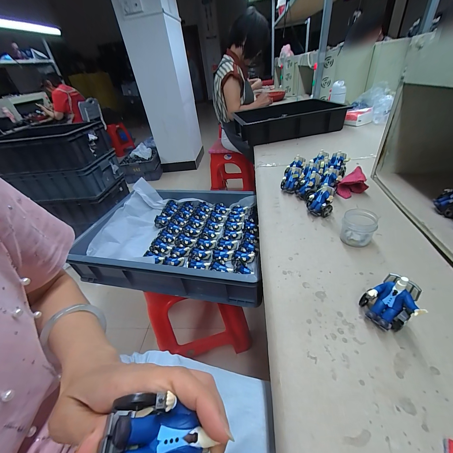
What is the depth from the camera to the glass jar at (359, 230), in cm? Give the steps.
Opposite edges: (358, 208), (358, 247)
Physical span across the line of sight ≈ 6.8 cm
Span in pixels = 247 - 208 = 39 px
Focal length ≈ 220 px
Distance from the camera = focal length * physical span / span in pixels = 220 * 6.8 / 39 = 38.4 cm
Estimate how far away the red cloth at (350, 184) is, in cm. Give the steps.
Opposite edges: (338, 195), (364, 174)
Physical span across the line of sight ≈ 7.9 cm
Span in pixels = sqrt((364 - 338)^2 + (195 - 174)^2) = 33 px
Distance from the camera = focal length * physical span / span in pixels = 220 * 7.9 / 33 = 52.7 cm
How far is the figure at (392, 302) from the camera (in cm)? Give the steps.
Opposite edges: (368, 318), (418, 286)
Physical span across the line of sight ≈ 7.1 cm
Span in pixels = sqrt((418 - 368)^2 + (318 - 286)^2) = 59 px
Distance from the camera = focal length * physical span / span in pixels = 220 * 7.1 / 59 = 26.5 cm
